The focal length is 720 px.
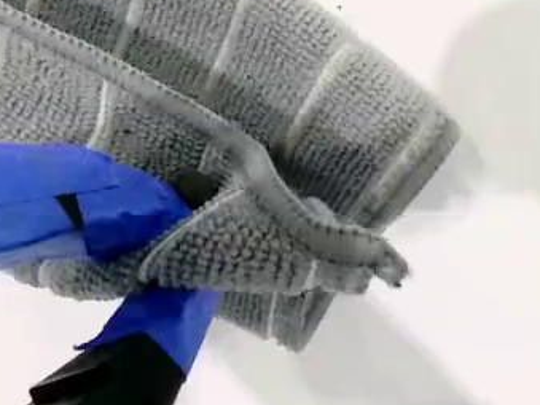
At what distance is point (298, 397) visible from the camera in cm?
20.5

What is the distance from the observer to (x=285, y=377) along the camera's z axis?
204 millimetres

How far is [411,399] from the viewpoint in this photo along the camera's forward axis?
0.636ft

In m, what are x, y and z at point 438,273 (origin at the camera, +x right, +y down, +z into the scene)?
(0.042, 0.017, 0.178)

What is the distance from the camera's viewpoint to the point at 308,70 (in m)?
0.148

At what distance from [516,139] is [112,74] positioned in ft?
0.293

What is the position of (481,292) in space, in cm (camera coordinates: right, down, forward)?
(5.2, 2.2, 17.6)

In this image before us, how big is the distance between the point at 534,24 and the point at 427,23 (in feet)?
0.072

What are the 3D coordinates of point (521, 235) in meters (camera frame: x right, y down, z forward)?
(0.059, 0.008, 0.168)

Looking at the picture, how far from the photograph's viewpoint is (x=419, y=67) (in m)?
0.161

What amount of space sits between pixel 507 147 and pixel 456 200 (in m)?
0.017

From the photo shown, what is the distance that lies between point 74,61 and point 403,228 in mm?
87

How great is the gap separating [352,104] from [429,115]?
1.6cm

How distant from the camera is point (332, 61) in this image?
146 millimetres

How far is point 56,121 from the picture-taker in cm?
14.8

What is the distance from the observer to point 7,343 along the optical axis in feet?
0.744

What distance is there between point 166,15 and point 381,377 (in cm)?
10.9

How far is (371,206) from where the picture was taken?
156 mm
